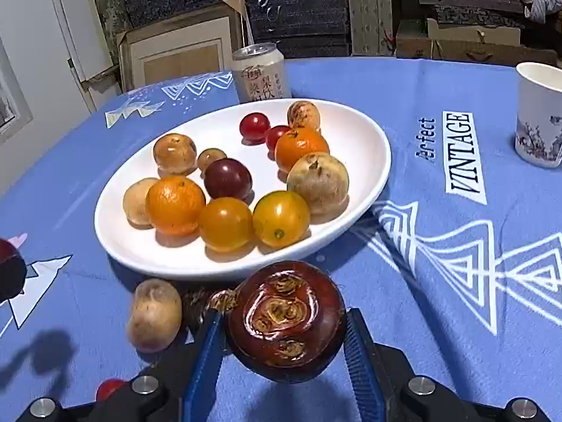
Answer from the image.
If the picture were rotated 270 degrees clockwise, would the paper cup appear above or below the dark fruit seen at [287, 320]? above
On a slide of this picture viewed from its printed side, which way from the dark fruit seen at [287, 320] is the paper cup, right or left? right
If you convert top-origin pixel y to y-up coordinates using y' = height - y, which has the smaller y', the paper cup or the dark fruit seen at [287, 320]? the dark fruit
